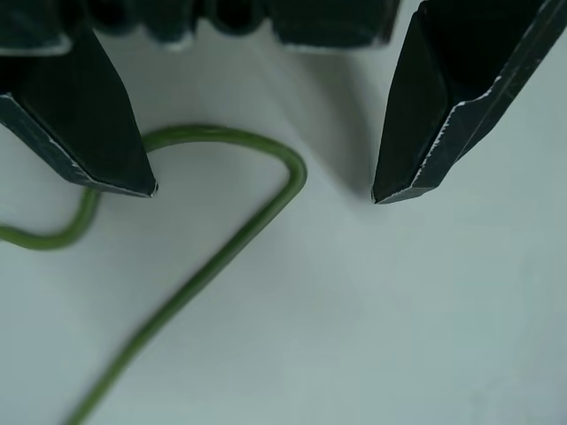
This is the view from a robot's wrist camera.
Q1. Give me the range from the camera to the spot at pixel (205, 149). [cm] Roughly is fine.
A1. 10 cm

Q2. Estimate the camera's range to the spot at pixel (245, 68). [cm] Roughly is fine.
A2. 10 cm

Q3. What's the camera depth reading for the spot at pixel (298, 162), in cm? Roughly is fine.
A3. 10 cm

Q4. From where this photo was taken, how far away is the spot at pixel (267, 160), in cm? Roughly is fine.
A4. 10 cm

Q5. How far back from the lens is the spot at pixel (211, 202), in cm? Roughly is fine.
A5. 10 cm

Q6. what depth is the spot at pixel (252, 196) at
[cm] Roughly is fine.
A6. 10 cm

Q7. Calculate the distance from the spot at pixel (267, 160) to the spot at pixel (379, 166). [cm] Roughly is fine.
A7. 3 cm

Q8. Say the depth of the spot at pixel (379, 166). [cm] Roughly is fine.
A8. 9 cm

